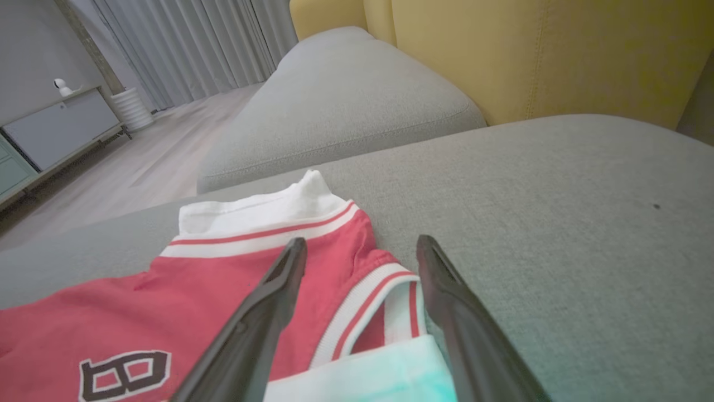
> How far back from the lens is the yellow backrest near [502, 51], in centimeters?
42.3 centimeters
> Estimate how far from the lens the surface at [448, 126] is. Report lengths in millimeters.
463 millimeters
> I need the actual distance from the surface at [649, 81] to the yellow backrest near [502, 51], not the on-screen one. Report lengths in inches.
8.5 inches
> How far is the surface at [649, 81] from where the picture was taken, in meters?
0.378 meters
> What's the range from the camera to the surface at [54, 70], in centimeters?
211.7 centimeters
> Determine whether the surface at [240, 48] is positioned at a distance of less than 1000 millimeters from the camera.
no
